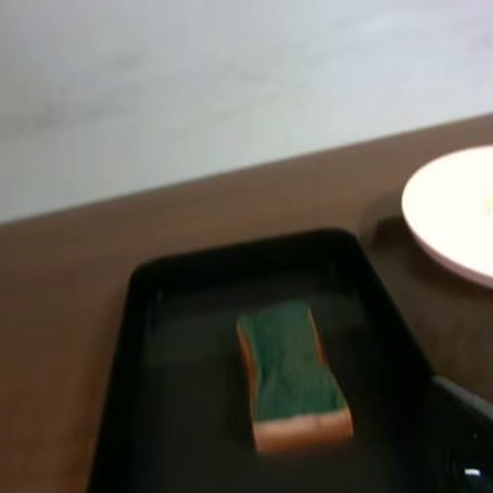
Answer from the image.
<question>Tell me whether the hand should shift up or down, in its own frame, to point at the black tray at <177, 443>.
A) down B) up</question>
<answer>A</answer>
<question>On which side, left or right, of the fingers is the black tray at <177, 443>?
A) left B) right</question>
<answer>A</answer>
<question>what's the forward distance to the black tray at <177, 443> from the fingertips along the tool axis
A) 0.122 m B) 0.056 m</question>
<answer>A</answer>
